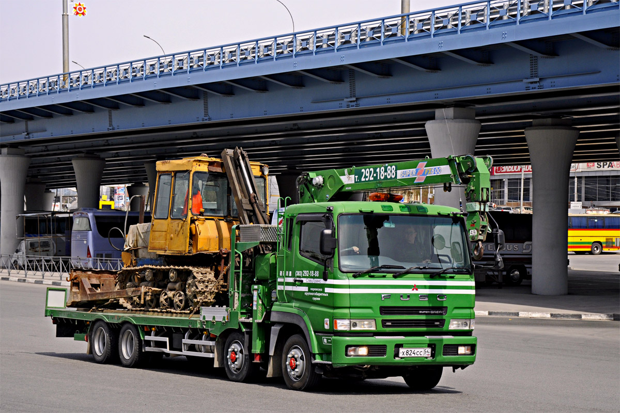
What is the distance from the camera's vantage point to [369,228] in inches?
390

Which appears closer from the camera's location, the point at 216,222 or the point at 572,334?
the point at 216,222

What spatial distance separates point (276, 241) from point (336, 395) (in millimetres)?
2385

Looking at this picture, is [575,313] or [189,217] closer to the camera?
[189,217]

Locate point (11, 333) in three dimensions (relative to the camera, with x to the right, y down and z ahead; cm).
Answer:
(-691, 294, 1722)

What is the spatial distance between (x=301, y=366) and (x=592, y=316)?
1558 centimetres

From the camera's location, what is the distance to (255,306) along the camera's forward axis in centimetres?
1083

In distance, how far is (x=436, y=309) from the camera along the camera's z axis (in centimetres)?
991

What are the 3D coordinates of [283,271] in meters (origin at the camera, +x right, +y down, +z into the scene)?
(-0.38, 0.93, 10.58)

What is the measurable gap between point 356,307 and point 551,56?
16241 mm

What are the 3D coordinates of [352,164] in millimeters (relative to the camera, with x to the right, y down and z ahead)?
(3438, -3397, 59969)

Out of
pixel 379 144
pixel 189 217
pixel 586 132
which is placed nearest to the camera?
pixel 189 217

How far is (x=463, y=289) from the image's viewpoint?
1009cm

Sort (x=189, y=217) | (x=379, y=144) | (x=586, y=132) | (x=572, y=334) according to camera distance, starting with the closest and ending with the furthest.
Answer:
(x=189, y=217) → (x=572, y=334) → (x=586, y=132) → (x=379, y=144)

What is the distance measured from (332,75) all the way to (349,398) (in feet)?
65.8

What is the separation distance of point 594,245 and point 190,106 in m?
47.8

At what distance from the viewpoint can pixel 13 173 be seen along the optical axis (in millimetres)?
50562

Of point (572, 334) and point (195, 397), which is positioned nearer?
point (195, 397)

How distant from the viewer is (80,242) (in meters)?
41.1

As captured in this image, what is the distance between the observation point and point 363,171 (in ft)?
40.7

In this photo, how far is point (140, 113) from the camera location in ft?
123

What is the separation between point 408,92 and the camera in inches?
1045

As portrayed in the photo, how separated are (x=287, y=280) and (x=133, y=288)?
4164 millimetres
